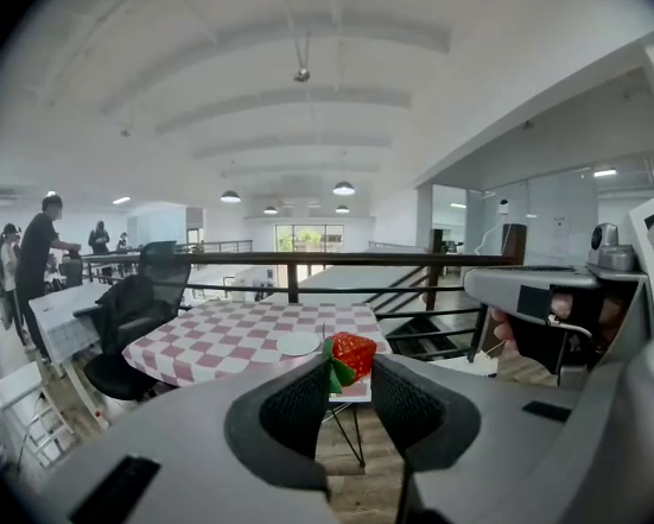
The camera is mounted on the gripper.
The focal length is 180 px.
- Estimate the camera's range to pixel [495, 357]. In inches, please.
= 42.4
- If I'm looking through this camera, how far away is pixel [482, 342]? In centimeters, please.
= 116.5
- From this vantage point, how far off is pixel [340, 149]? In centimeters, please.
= 434.9
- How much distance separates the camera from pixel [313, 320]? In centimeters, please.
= 80.9
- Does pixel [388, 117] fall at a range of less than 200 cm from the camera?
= nope
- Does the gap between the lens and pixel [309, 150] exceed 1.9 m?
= yep
